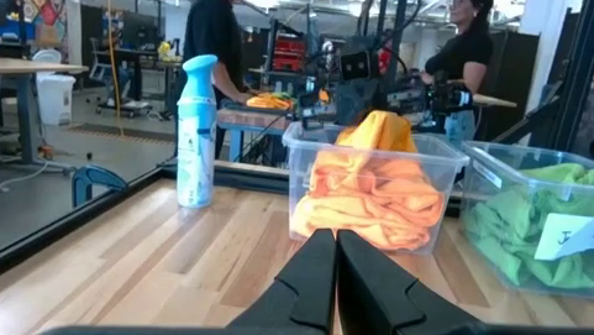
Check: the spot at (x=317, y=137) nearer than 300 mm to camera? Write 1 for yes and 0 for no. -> 0
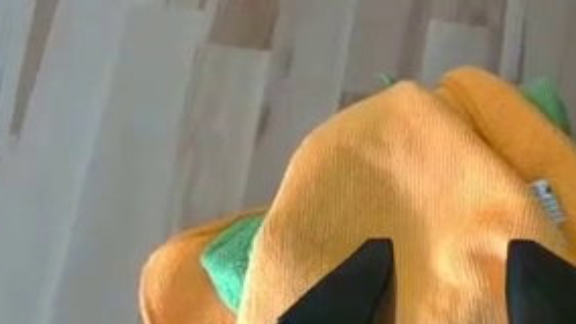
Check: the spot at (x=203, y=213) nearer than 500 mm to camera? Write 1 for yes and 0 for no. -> 1
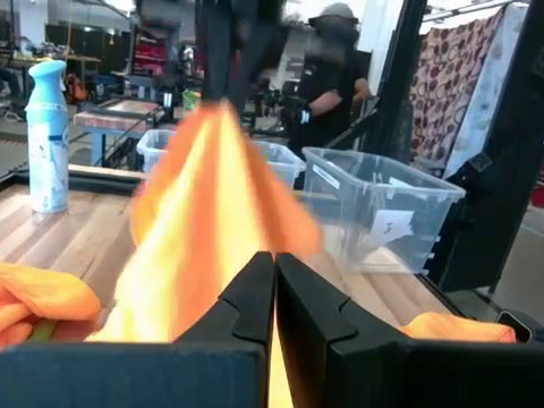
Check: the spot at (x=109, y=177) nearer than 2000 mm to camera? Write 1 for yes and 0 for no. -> 1
